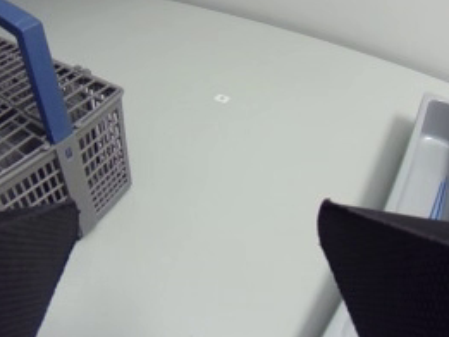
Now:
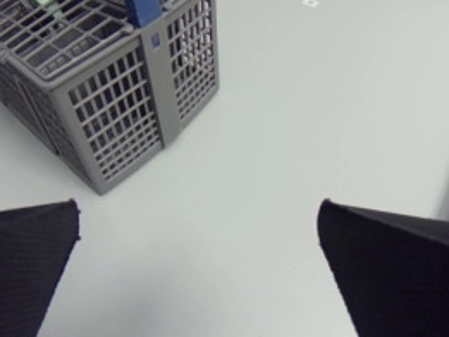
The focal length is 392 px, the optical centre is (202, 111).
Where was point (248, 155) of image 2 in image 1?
[154, 242]
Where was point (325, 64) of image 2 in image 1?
[229, 158]
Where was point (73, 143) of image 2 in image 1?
hidden
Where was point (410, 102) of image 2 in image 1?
[304, 189]
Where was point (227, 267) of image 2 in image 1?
[135, 335]
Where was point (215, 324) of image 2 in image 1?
out of view
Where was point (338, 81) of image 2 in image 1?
[238, 173]
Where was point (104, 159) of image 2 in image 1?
hidden
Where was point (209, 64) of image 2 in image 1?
[120, 164]
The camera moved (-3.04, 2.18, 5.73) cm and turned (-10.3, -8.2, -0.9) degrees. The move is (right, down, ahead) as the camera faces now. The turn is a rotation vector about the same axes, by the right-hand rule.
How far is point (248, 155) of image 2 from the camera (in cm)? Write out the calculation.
Same point in image 1: (154, 242)
Lens distortion: too large to triangulate
Depth ~ 30.3 cm
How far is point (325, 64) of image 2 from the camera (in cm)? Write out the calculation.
Same point in image 1: (229, 158)
Lens distortion: too large to triangulate
Depth ~ 37.1 cm
